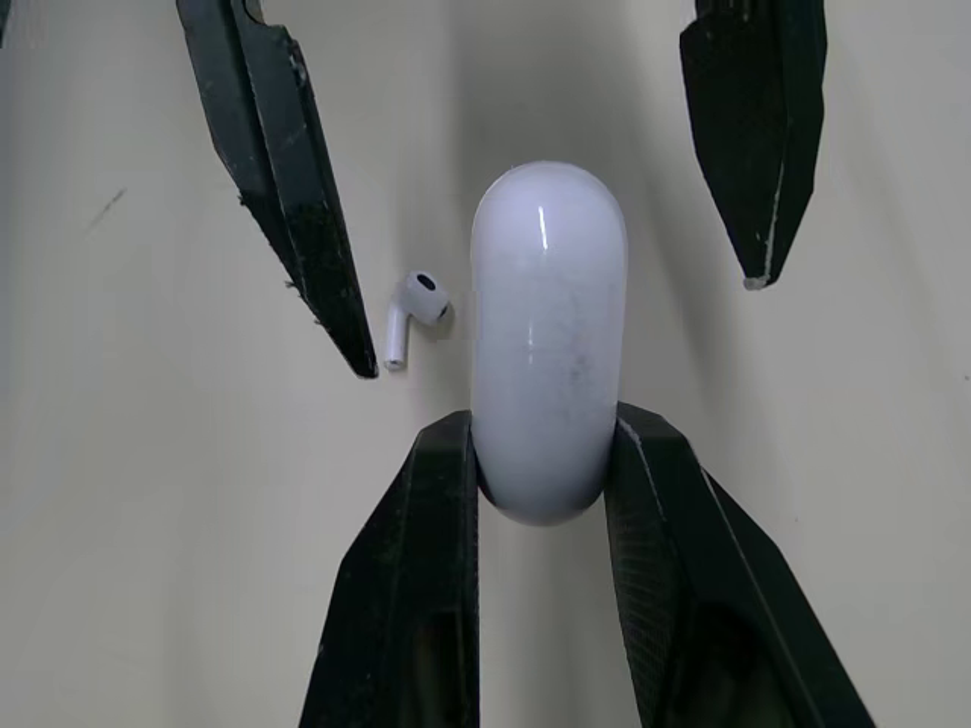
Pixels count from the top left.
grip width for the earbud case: 0.8 inches
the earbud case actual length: 2.0 inches
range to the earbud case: 3.0 inches
